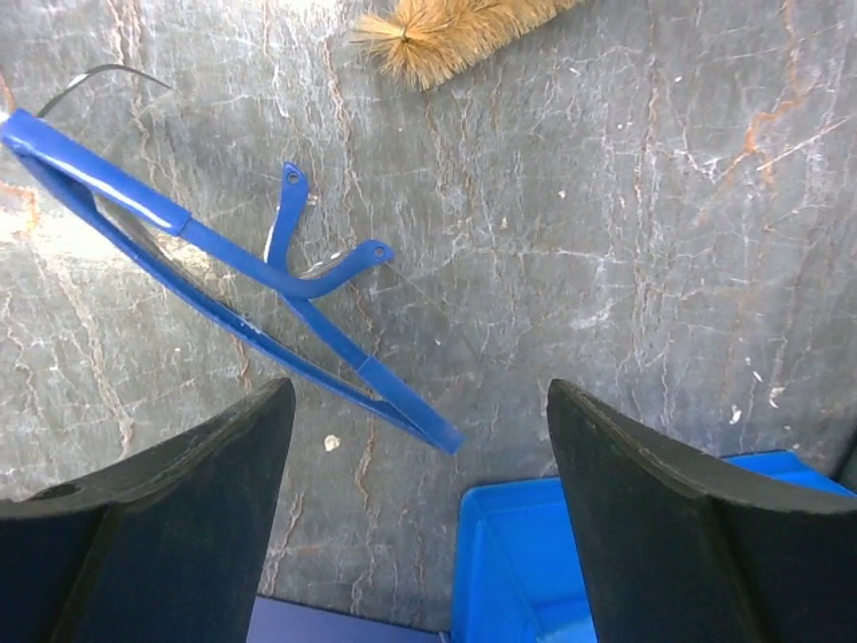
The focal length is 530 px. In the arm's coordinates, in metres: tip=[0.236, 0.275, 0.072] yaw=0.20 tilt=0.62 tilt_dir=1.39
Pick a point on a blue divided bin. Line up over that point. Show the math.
Blue divided bin: pixel (518, 592)
Where the gripper would land: (380, 333)
Gap right in the picture ≈ 0.036 m
Gap up in the picture ≈ -0.081 m
Picture right, in the arm's axes = (cos(yaw), sin(yaw)) = (cos(0.20), sin(0.20)) = (0.980, 0.199)
Picture up, in the arm's axes = (-sin(yaw), cos(yaw)) = (-0.199, 0.980)
Move = gap right × picture right + gap up × picture up = 0.036 × (0.980, 0.199) + (-0.081) × (-0.199, 0.980) = (0.051, -0.072) m
New position = tip + move = (0.236, 0.275) + (0.051, -0.072) = (0.287, 0.203) m
Length of the move = √(0.051² + (-0.072)²) = 0.088 m
Lined up already (within 0.02 m)? 0.088 ≥ 0.02, so no
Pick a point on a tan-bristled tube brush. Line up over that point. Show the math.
Tan-bristled tube brush: pixel (430, 40)
Where the gripper would land: (380, 333)
Gap right in the picture ≈ 0.013 m
Gap up in the picture ≈ 0.097 m
Picture right, in the arm's axes = (cos(yaw), sin(yaw)) = (cos(0.20), sin(0.20)) = (0.980, 0.199)
Picture up, in the arm's axes = (-sin(yaw), cos(yaw)) = (-0.199, 0.980)
Move = gap right × picture right + gap up × picture up = 0.013 × (0.980, 0.199) + 0.097 × (-0.199, 0.980) = (-0.007, 0.098) m
New position = tip + move = (0.236, 0.275) + (-0.007, 0.098) = (0.229, 0.373) m
Length of the move = √((-0.007)² + 0.098²) = 0.098 m
Lined up already (within 0.02 m)? 0.098 ≥ 0.02, so no
